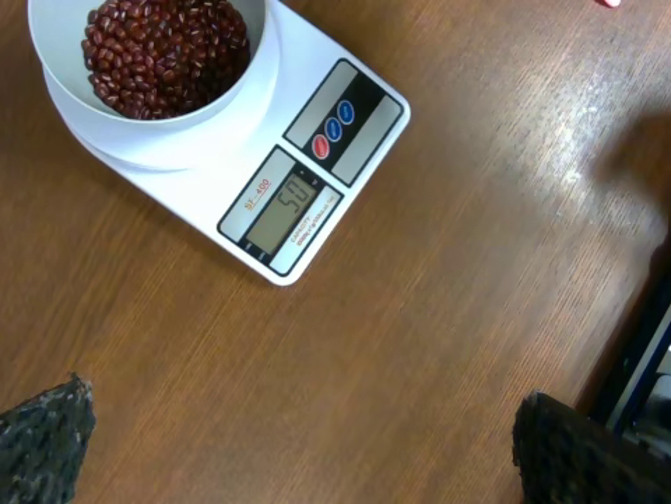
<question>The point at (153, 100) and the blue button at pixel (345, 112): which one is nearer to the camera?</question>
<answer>the point at (153, 100)</answer>
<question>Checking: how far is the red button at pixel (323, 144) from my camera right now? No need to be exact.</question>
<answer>30 centimeters</answer>
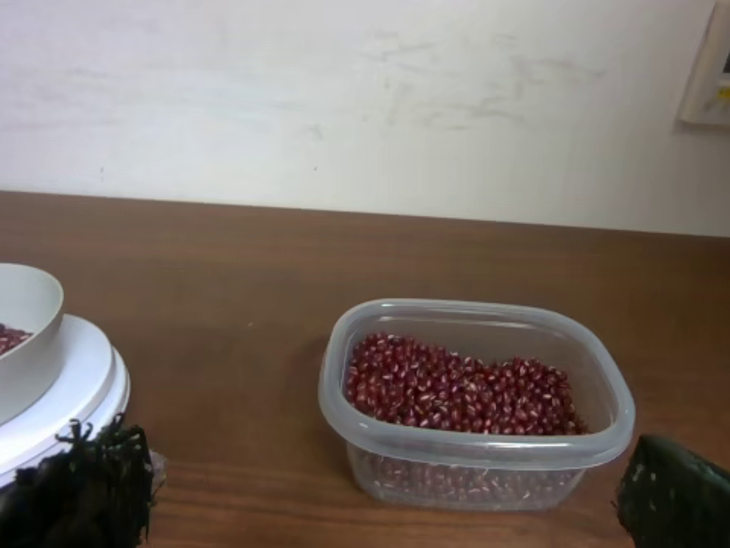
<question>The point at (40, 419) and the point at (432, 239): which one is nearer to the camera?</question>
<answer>the point at (40, 419)</answer>
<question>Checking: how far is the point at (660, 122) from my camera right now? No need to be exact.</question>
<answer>55 centimeters</answer>
